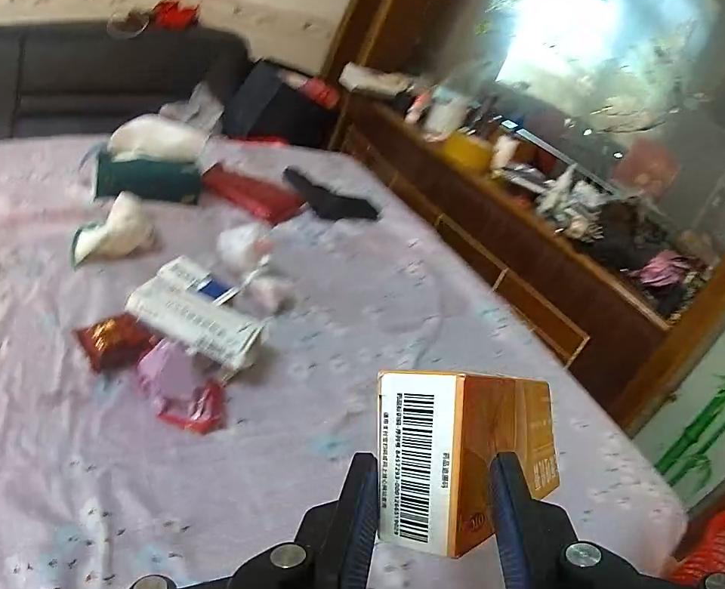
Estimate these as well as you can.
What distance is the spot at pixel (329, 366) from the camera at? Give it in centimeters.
It's about 43.6 centimeters away.

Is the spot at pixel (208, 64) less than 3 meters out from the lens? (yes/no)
Yes

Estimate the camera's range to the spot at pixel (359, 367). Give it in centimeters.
45.0 centimeters or so.

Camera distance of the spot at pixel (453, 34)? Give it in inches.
It's 48.5 inches away.

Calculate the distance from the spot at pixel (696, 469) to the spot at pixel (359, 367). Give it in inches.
Best guess: 28.3 inches.

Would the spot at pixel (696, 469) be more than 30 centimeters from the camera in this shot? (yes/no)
Yes

